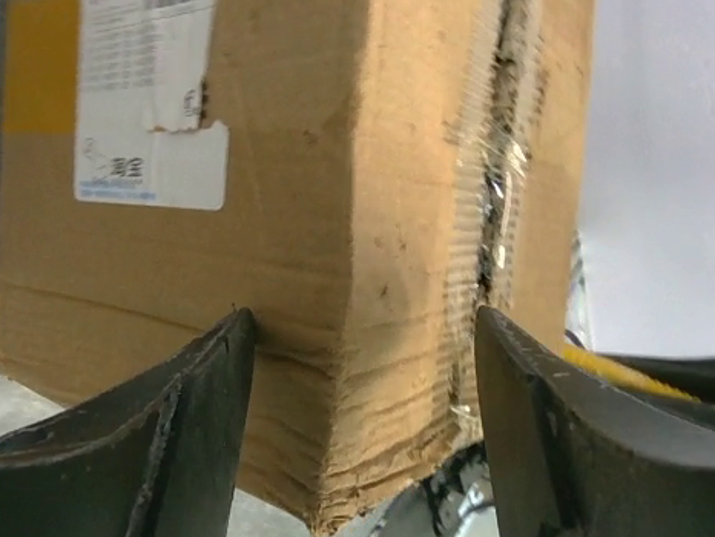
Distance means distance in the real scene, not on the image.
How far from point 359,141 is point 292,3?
0.041 metres

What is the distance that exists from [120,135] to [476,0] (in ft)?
0.373

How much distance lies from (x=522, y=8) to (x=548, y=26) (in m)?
0.021

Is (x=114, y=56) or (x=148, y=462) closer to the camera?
(x=148, y=462)

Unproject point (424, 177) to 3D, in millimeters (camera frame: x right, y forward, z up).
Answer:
(17, 155, 24)

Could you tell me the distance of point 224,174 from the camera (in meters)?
0.161

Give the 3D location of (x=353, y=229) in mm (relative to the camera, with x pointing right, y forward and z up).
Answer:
(-1, 138, 9)

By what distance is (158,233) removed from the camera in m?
0.176

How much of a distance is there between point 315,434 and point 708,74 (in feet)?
1.991

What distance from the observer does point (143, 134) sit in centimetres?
17.9

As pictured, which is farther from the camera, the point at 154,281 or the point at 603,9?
the point at 603,9

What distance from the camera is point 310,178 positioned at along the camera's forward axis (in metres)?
0.144

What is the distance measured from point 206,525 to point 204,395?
0.076 feet

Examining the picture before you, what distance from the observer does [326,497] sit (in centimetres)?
14.8

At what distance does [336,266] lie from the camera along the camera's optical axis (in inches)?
5.55

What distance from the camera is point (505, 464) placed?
0.383ft

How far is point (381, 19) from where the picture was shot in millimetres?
135

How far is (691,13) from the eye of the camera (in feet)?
1.828

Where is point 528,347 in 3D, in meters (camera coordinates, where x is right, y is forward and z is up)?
(0.033, 0.116, -0.015)

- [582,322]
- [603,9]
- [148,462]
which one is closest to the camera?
[148,462]

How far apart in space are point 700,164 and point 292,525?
1.797ft

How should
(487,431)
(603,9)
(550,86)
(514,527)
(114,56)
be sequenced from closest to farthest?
(514,527), (487,431), (114,56), (550,86), (603,9)

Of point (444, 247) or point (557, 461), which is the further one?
point (444, 247)
